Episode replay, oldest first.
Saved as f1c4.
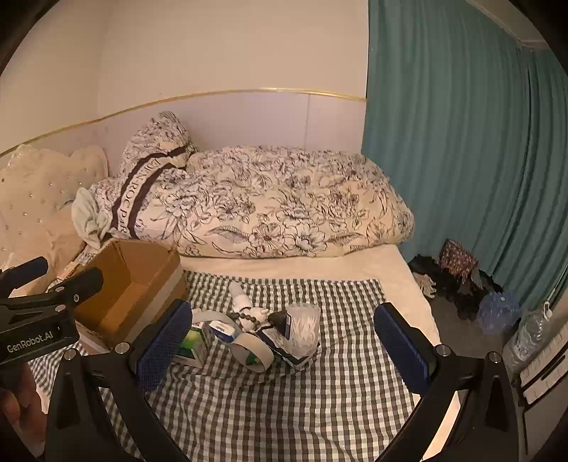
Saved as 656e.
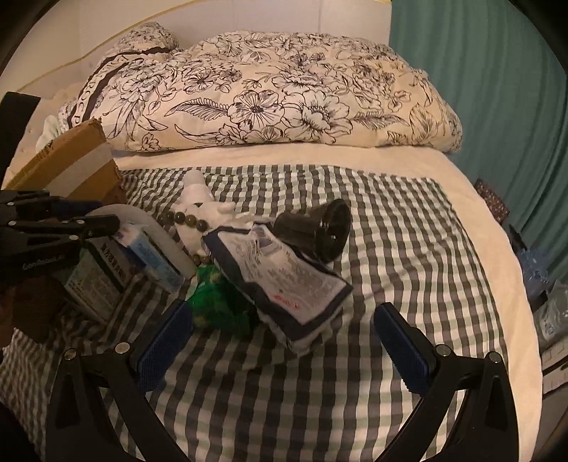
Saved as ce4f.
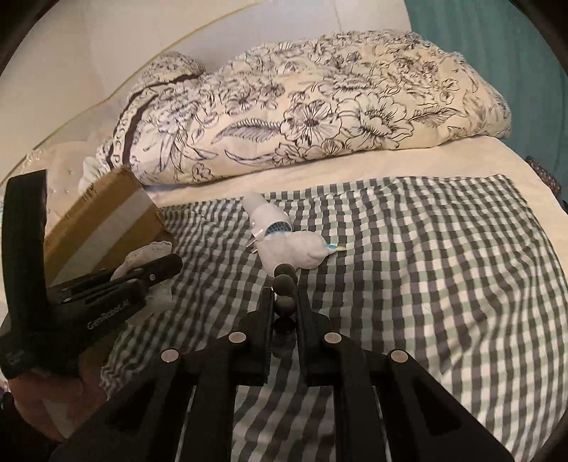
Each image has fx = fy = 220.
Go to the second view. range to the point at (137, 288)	0.189m.
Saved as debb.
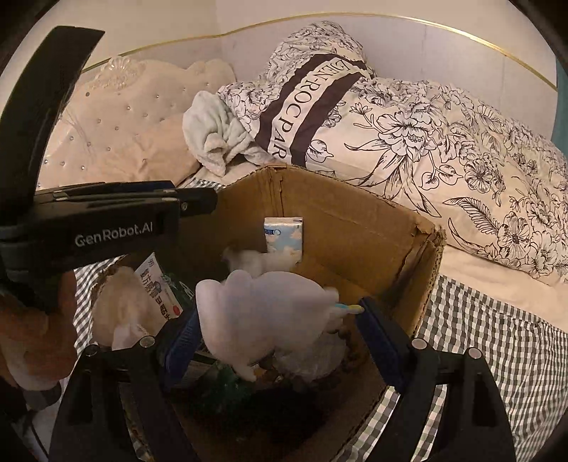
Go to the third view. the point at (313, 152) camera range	0.358m.
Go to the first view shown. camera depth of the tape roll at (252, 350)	0.334m.
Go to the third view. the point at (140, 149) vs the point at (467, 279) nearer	The point at (467, 279).
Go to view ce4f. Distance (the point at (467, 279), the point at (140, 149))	0.625m.
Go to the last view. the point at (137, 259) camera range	0.171m.
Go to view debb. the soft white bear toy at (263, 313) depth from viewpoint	0.087m.
